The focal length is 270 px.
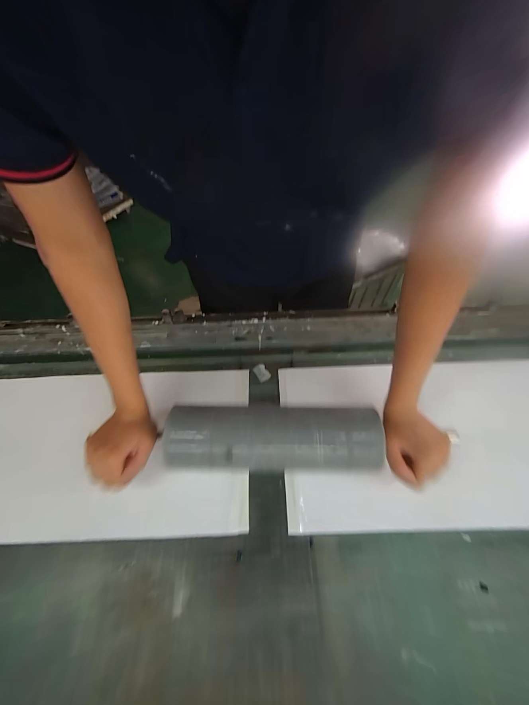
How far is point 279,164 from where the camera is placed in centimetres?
45.7

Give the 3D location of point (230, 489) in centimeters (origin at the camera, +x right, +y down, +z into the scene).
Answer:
(-6.1, 24.6, 48.8)

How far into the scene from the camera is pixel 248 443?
43.8cm

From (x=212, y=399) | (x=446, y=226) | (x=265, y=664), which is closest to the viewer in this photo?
(x=446, y=226)

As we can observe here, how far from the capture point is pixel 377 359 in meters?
0.667

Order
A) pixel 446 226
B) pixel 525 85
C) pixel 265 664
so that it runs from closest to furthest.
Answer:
pixel 525 85 < pixel 446 226 < pixel 265 664

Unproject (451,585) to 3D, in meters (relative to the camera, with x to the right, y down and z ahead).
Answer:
(0.286, 0.356, 0.416)

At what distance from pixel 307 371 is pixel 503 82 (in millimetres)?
484

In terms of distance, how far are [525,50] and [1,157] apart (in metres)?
0.525

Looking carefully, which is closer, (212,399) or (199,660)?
(199,660)

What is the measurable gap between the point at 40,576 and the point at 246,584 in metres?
0.322

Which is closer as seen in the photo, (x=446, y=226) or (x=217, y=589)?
(x=446, y=226)

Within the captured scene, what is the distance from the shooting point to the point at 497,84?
0.871 ft

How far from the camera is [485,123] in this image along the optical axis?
278 millimetres

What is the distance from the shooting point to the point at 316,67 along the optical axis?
0.382 meters

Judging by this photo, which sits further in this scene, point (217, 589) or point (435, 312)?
point (217, 589)

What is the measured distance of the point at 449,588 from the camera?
0.414 metres

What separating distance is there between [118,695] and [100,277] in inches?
21.86

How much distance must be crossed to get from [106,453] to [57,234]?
0.314 meters

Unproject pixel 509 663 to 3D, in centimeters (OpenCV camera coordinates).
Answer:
(33.1, 42.0, 36.7)

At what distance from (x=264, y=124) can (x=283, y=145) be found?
0.133 ft

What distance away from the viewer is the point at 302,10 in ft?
1.161

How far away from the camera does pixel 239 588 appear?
416mm
